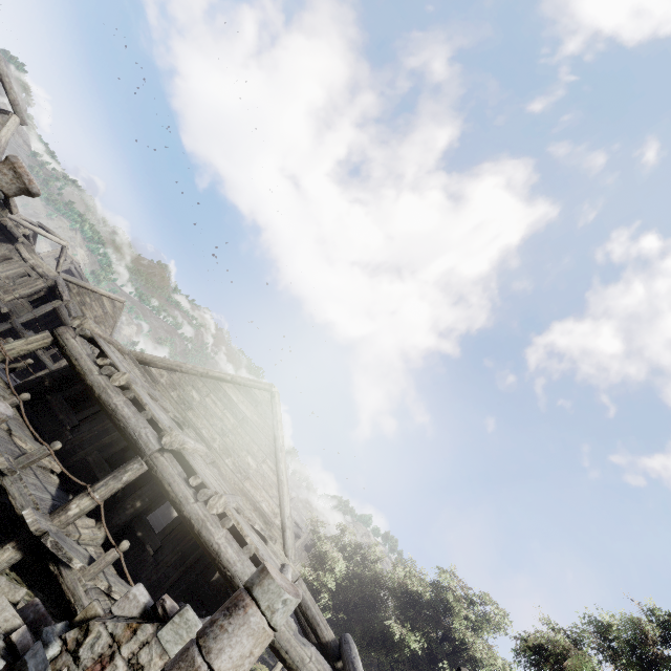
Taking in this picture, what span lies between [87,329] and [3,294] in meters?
16.4

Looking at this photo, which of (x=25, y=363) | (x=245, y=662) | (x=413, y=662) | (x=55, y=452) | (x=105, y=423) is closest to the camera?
(x=245, y=662)

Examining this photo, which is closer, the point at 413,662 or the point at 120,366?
the point at 120,366

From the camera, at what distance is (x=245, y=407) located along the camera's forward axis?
11547 millimetres

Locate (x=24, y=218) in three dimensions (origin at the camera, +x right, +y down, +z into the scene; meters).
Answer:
(-27.78, -10.45, 29.98)

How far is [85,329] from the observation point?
923cm

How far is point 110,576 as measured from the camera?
7.05 meters

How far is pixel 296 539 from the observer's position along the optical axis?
1136 inches

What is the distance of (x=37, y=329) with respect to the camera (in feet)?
72.9

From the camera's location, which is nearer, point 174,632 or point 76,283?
point 174,632

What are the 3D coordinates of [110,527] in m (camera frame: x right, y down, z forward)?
(-5.56, 4.75, 8.29)

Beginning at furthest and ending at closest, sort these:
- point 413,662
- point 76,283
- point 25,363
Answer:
point 76,283 → point 413,662 → point 25,363

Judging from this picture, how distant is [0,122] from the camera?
59.1 ft

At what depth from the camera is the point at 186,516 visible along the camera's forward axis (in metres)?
7.42

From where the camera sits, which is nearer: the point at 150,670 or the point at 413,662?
the point at 150,670

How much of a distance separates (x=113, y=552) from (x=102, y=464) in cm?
326

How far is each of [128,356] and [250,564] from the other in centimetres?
774

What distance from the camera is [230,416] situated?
11.3 metres

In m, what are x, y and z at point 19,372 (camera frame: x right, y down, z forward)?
(-21.73, 2.56, 23.06)

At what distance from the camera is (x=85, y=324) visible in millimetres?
9297

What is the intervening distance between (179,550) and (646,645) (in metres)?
11.0

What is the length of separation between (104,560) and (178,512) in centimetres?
146

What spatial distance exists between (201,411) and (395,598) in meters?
16.0
